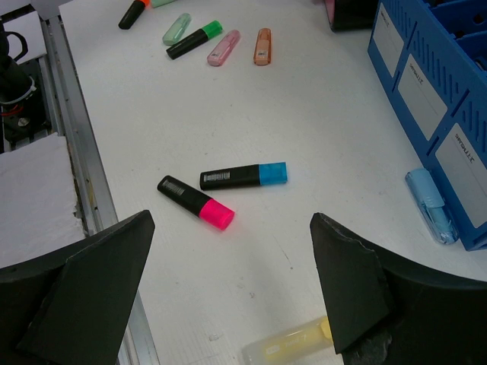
Query: From this vantage point, how far off is the pink-capped highlighter at x=218, y=55? [millimeters] No need to be exact.
Result: 477 millimetres.
Query: Let me know the length of the blue-capped highlighter at x=430, y=201. [millimeters] No need to be exact.
Result: 84 millimetres.
Query: Tell me which of the yellow highlighter at x=293, y=344 and the blue-capped highlighter at x=430, y=201 sits nearer to the lens.
Result: The yellow highlighter.
Query: I'm wondering whether the blue-capped highlighter at x=430, y=201 is less wide than 43 millimetres. Write 1 for yes and 0 for no.
Result: 1
Query: What's the distance between the blue-capped highlighter at x=430, y=201 and the yellow highlighter at x=293, y=344? [millimeters] No need to be exact.
Result: 199 millimetres.
